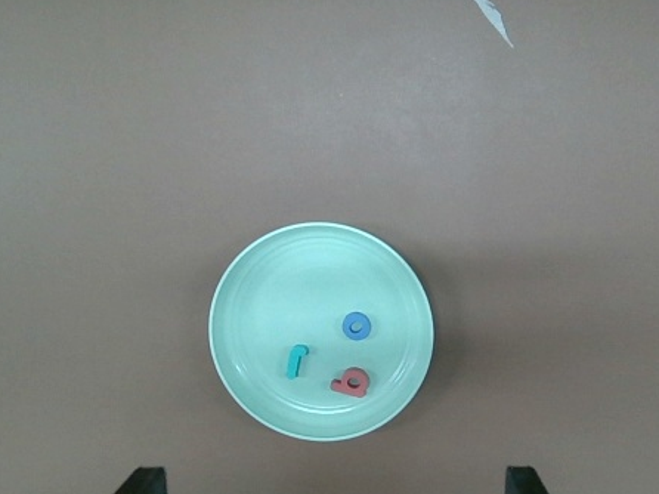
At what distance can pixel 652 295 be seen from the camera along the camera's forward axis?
0.484m

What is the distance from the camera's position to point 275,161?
511 mm

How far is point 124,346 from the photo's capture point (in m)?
0.551

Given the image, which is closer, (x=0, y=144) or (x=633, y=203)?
(x=633, y=203)

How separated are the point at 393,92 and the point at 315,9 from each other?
9.6 cm

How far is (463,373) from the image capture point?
514 mm

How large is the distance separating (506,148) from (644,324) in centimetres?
20.1

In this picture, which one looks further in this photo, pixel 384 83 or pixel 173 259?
pixel 173 259

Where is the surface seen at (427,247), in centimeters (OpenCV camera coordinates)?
(8.8, 0.1, 50.4)

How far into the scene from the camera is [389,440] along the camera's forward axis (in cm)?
53.1

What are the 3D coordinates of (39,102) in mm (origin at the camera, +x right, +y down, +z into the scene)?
(-257, -128, 531)

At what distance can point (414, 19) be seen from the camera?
0.481 meters

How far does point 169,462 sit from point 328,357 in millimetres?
193

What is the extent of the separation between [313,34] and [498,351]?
322mm

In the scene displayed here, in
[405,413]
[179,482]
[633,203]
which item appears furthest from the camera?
[179,482]

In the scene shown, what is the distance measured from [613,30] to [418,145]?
0.187m

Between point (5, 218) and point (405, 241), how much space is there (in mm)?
369

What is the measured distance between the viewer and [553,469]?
515 mm

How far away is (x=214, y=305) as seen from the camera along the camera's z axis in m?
0.505

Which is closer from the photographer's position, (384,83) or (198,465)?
(384,83)

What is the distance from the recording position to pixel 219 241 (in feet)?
1.728

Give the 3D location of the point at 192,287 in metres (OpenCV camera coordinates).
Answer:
(-0.124, 0.038, 0.535)

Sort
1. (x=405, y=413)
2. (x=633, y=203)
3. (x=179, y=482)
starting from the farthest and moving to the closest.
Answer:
(x=179, y=482) > (x=405, y=413) > (x=633, y=203)
